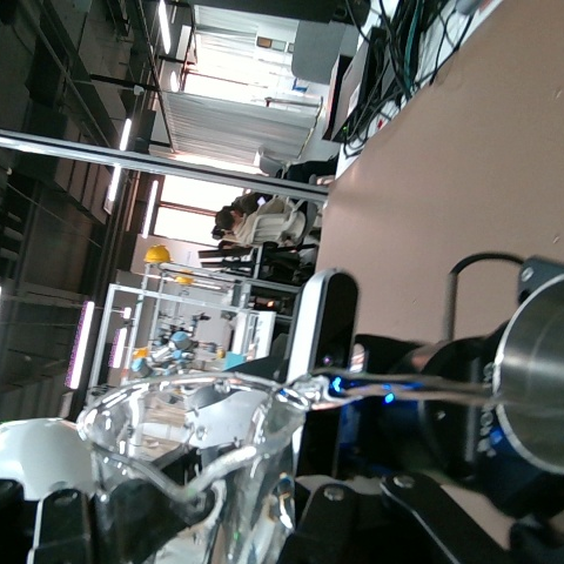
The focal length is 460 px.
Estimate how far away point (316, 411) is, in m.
0.183
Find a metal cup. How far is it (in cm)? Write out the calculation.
Position in the image: (558, 376)
Opposite edges: (554, 277), (554, 474)
Size in the image = 474 - 277 = 197 px
Physical size ≈ 6.7 cm
Depth = focal length × physical size / size in the image = 460 × 6.7 / 197 = 15.6 cm
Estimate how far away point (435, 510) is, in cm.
9.4
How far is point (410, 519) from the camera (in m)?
0.094
